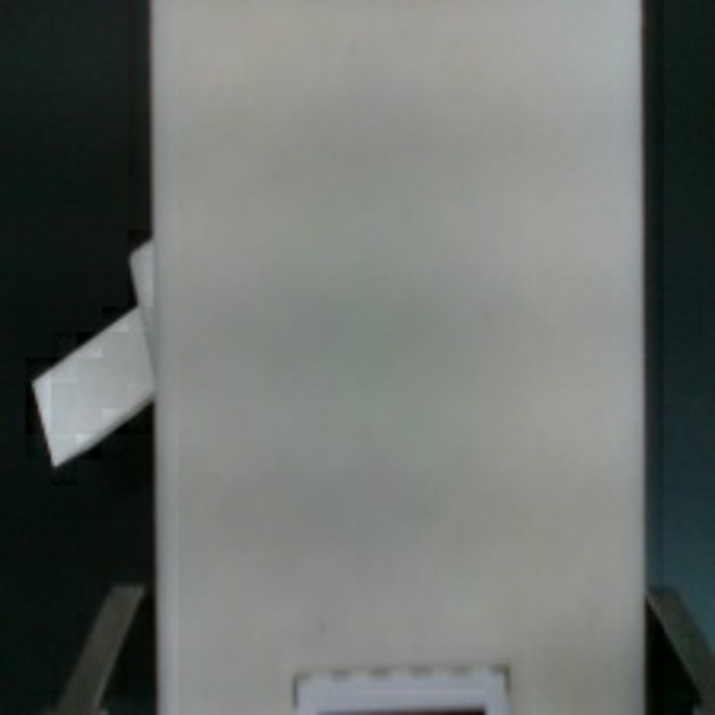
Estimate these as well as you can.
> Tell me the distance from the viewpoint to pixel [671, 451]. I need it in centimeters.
24
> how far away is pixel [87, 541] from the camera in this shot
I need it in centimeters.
23
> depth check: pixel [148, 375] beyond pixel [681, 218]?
No.
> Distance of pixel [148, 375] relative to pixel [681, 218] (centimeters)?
24
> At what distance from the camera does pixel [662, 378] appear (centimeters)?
24
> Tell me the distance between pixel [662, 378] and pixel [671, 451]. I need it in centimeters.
2
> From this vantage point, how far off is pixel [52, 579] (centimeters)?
23
